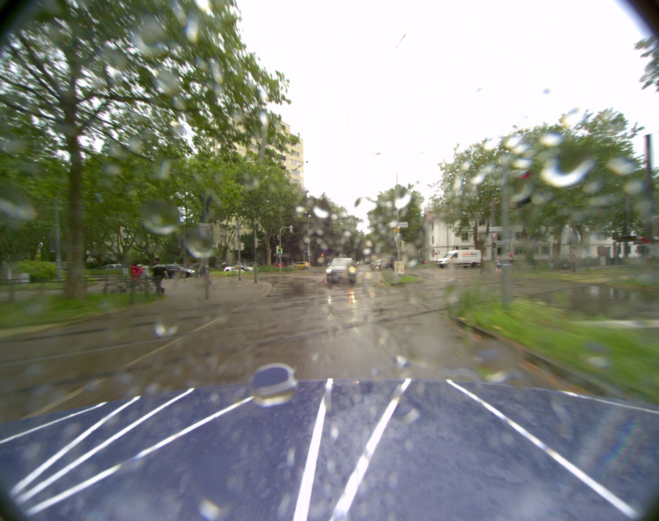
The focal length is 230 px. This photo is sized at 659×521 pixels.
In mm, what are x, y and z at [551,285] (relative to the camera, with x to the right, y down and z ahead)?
(10855, 1106, 11400)

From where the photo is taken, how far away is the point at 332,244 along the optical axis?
54165 mm

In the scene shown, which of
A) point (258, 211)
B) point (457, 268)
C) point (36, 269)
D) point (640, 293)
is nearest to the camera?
point (640, 293)

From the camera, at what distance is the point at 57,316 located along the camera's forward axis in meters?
7.04

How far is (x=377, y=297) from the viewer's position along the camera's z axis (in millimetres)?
9336

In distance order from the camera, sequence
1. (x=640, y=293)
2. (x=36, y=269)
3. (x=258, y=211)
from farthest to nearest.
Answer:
(x=258, y=211) > (x=36, y=269) > (x=640, y=293)

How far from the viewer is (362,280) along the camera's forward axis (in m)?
15.9

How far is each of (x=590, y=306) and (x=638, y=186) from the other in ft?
79.2

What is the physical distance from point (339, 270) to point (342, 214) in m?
44.1

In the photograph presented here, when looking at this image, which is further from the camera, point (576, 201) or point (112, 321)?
point (576, 201)

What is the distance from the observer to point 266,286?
47.5ft

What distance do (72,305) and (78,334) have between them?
3210 millimetres

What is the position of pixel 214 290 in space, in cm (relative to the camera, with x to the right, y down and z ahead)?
(-650, 153, 1291)

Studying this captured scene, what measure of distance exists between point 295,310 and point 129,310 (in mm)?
5605

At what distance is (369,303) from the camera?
8.07 meters

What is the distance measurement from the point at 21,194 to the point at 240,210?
17.9m

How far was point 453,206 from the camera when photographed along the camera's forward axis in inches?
1446

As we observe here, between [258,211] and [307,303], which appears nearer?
[307,303]

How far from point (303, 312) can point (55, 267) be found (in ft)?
76.2

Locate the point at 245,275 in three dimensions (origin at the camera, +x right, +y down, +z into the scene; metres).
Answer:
(-8.81, 1.33, 24.05)

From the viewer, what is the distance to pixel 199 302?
9.50 m

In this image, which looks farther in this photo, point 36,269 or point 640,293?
point 36,269

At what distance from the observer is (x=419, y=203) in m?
63.4
